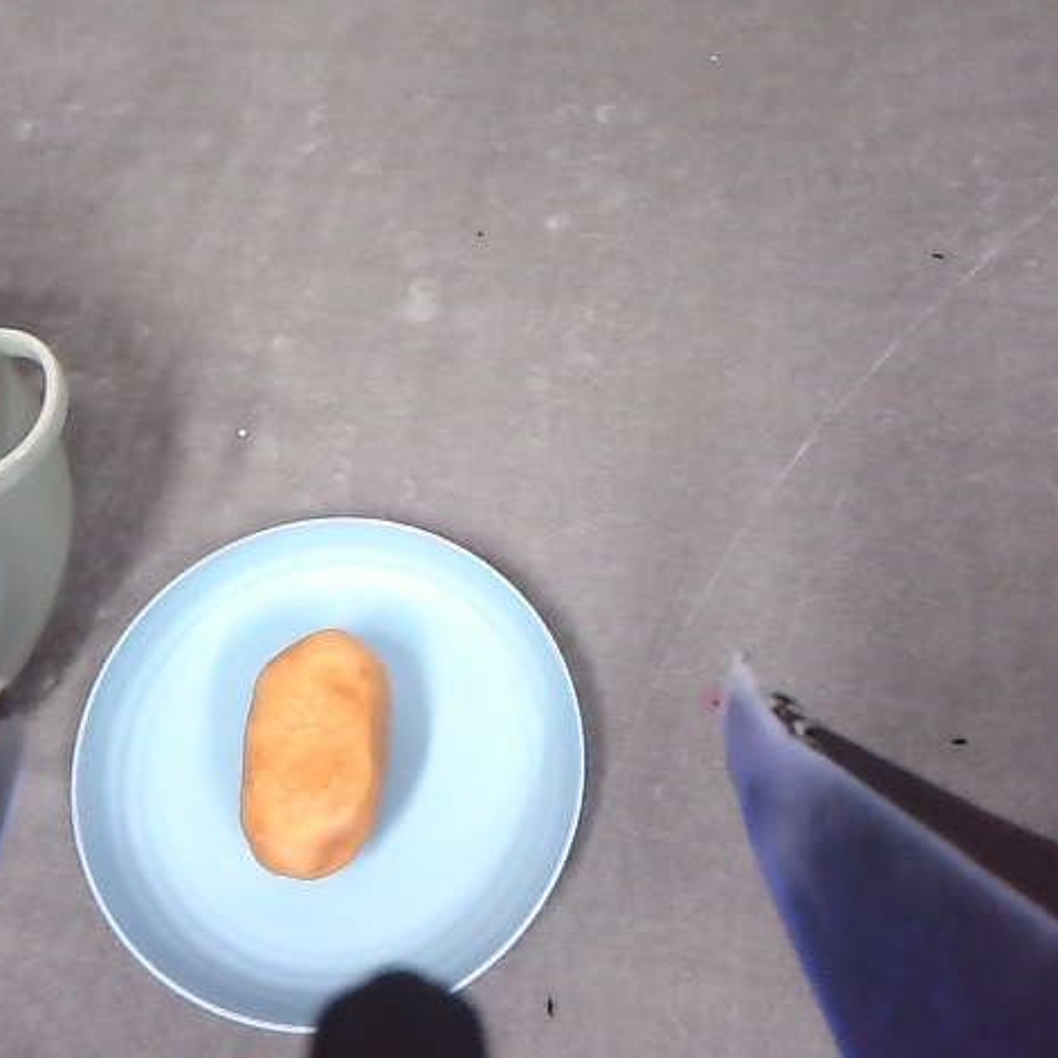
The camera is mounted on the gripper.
Question: Would the claim that the potato is smaller than the plate located at <499, 742> be incorrect for the real objects?
Answer: No.

Question: Would pulling the potato to the left bring it closer to the centre of the photo?
Answer: No.

Question: Suppose the potato gets bumped leftward in the photo. Does that move it toward the centre?
Answer: No.

Question: Is it a mistake to try to cover the plate located at <499, 742> with a cloth cut exactly to the outline of the potato?
Answer: Yes.

